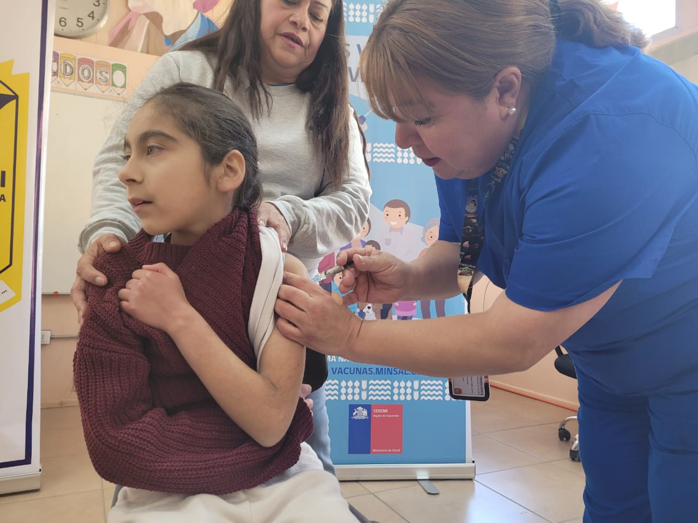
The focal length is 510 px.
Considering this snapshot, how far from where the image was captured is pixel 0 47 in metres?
2.27

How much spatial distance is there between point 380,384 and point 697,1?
3085mm

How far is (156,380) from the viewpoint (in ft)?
2.90

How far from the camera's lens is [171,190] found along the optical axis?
93cm

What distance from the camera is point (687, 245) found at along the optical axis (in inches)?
36.5

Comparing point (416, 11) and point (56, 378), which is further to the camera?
point (56, 378)

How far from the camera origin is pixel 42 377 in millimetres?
3848

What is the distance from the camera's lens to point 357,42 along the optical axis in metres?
2.77

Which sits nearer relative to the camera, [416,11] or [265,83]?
[416,11]

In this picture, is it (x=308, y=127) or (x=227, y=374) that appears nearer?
(x=227, y=374)

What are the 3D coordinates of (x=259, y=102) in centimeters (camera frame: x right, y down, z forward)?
(-21, -38, 120)

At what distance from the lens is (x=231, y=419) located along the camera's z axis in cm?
87

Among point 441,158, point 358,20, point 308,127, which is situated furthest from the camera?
point 358,20

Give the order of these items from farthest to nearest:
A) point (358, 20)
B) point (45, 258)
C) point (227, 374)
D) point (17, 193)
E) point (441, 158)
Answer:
1. point (45, 258)
2. point (358, 20)
3. point (17, 193)
4. point (441, 158)
5. point (227, 374)

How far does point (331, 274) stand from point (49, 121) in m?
3.65

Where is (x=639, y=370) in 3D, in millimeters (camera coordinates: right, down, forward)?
(578, 218, 1014)

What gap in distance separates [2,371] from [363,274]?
1901 mm

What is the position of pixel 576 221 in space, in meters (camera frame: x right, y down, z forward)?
(0.36, -0.06, 0.80)

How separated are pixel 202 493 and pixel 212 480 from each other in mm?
28

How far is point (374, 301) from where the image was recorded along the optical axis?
1.36 metres

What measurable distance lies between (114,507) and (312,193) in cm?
79

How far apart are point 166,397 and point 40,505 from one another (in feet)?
6.52

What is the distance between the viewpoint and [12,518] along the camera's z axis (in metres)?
2.18
